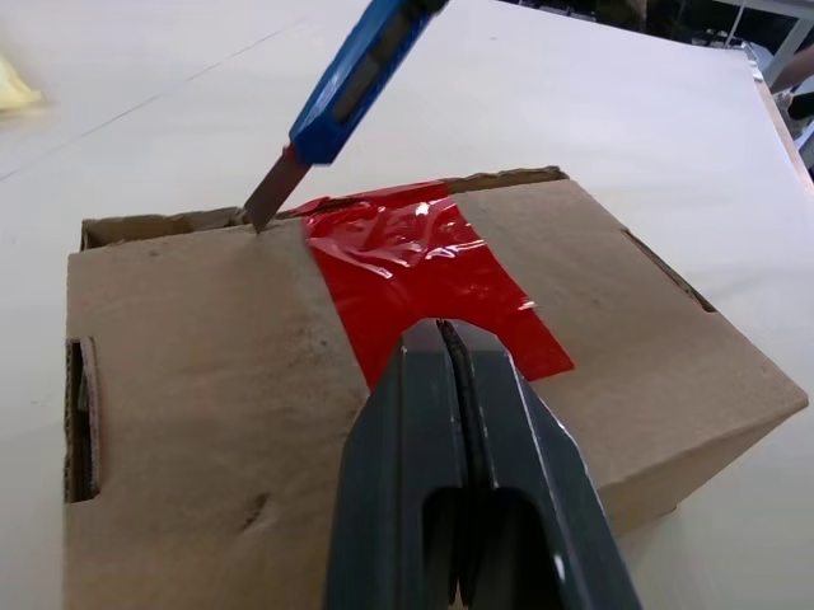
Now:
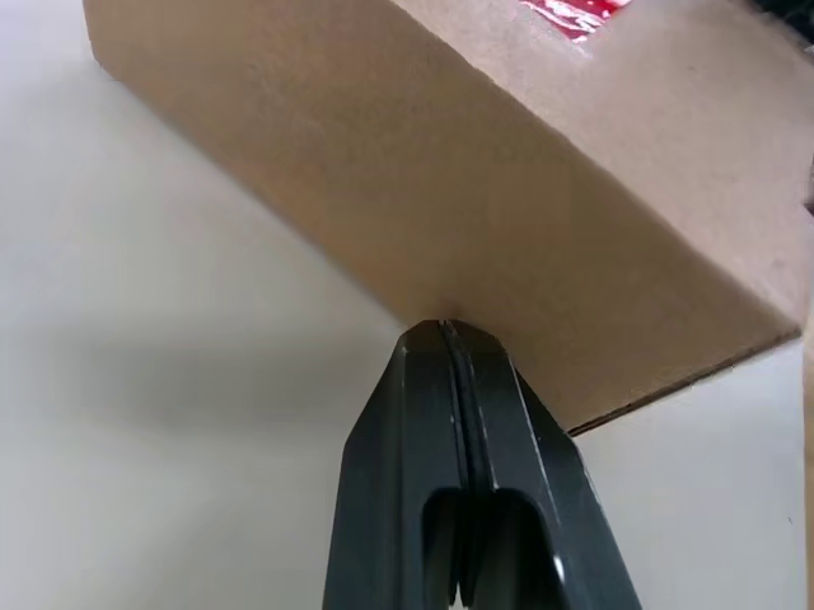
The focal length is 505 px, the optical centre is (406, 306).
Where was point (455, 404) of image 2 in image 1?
on the gripper
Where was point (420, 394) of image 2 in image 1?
on the gripper
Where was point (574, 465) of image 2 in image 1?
on the gripper
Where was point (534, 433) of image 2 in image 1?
on the gripper
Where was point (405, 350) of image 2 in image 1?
on the gripper
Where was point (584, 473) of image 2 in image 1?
on the gripper
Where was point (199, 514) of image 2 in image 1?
out of view
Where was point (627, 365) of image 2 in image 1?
out of view
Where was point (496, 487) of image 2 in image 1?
on the gripper
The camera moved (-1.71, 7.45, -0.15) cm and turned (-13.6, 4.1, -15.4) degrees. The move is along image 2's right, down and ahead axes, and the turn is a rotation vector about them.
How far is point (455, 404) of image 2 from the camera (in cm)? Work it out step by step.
In image 1: it moves with the camera, so can't triangulate
Depth by eye ≈ 6.6 cm
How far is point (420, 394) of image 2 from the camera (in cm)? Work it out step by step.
In image 1: it moves with the camera, so can't triangulate
Depth by eye ≈ 6.7 cm
